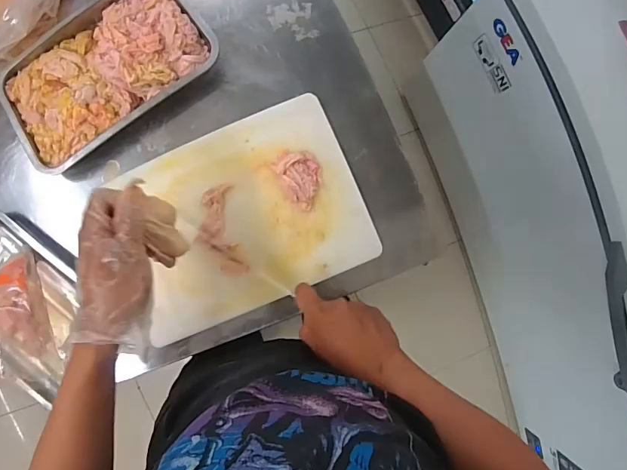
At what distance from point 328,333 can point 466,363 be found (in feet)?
3.938

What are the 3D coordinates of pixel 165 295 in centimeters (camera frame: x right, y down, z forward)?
(-21.1, 8.6, 63.6)

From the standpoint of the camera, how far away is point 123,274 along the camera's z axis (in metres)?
0.382

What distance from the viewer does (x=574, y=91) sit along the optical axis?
702mm

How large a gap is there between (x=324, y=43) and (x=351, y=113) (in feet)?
0.376

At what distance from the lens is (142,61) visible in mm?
579

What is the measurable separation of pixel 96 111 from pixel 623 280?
3.068ft

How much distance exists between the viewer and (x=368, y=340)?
0.517m

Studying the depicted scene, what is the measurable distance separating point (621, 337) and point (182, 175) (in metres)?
0.844

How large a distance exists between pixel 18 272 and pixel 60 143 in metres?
0.197

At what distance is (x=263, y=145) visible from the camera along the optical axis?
2.057 ft

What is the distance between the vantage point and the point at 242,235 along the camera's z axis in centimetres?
62.1

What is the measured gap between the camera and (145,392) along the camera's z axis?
143.5cm

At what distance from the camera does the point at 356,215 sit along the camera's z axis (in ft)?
2.075

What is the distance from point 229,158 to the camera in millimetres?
621

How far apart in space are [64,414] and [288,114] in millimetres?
473

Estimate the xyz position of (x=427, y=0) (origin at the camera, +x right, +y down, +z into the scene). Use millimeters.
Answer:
(399, -788, 1385)

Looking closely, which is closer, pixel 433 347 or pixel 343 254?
pixel 343 254

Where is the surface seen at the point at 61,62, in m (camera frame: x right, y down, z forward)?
(-0.357, -0.261, 0.571)
